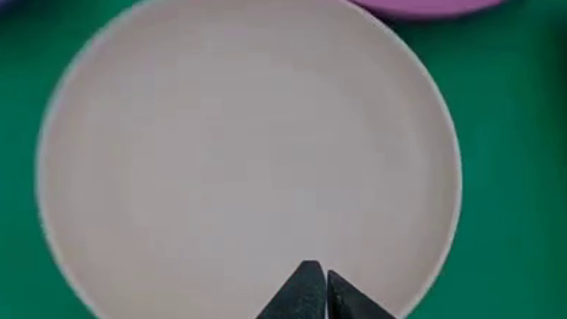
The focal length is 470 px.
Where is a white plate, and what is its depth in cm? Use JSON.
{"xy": [249, 150], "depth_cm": 23.5}
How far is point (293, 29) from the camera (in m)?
0.248
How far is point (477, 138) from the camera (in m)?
0.252
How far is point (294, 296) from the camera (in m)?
0.085
